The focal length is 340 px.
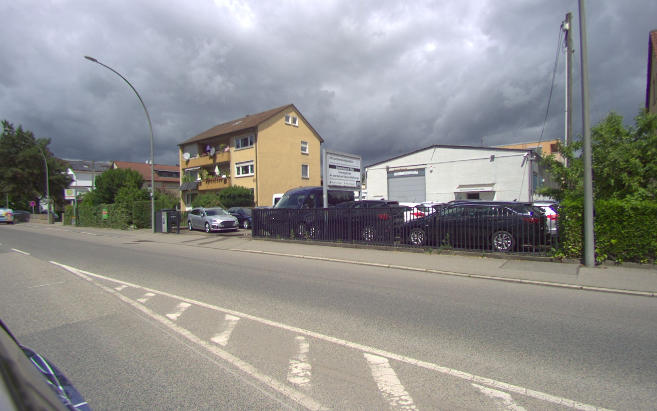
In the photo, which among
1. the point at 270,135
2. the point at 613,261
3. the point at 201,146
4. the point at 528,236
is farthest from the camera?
the point at 201,146

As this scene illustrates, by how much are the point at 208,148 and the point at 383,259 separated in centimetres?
3301

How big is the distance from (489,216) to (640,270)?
10.6 feet

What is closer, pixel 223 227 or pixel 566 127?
pixel 566 127

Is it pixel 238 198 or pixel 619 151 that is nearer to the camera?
pixel 619 151

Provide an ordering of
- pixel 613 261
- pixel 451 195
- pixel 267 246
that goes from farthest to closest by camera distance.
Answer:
1. pixel 451 195
2. pixel 267 246
3. pixel 613 261

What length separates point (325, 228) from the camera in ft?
44.9

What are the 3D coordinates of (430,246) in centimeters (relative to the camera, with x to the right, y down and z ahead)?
(333, 129, 1066)

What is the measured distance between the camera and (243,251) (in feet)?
41.4

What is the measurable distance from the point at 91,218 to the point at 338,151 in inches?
1002

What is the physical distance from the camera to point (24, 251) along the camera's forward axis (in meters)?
13.2

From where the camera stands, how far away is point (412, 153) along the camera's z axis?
1287 inches

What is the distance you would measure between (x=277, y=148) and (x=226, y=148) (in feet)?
23.1

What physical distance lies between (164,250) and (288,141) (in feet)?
82.4

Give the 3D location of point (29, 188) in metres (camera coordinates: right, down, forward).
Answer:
(-38.07, -1.98, 44.17)

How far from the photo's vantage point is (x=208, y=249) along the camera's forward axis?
13.7m

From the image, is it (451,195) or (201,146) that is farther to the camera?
(201,146)

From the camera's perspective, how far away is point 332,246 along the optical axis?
12.6 metres

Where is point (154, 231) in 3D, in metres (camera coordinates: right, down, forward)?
(-10.68, 1.65, 21.55)

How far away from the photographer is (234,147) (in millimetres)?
36058

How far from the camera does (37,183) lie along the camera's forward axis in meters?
49.7

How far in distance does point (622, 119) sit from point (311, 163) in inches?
1301

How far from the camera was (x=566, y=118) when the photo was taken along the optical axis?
9425 mm
